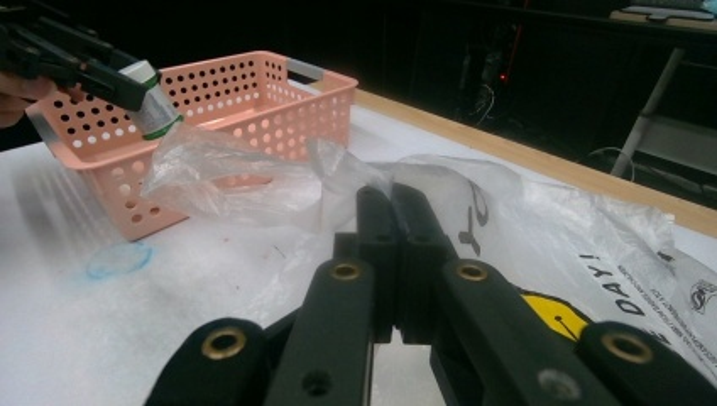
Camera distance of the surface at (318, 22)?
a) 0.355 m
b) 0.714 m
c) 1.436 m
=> c
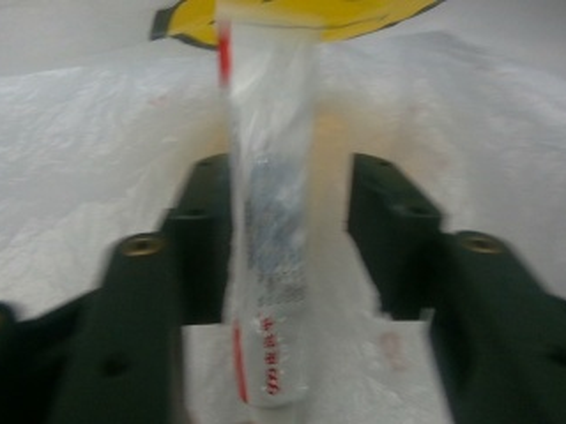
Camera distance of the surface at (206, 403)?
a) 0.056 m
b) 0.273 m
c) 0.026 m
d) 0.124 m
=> d
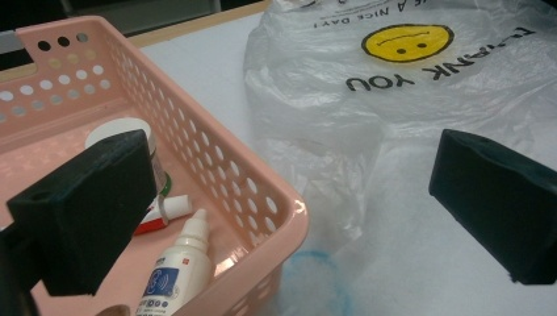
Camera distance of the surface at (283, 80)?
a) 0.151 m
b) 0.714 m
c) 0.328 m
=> c
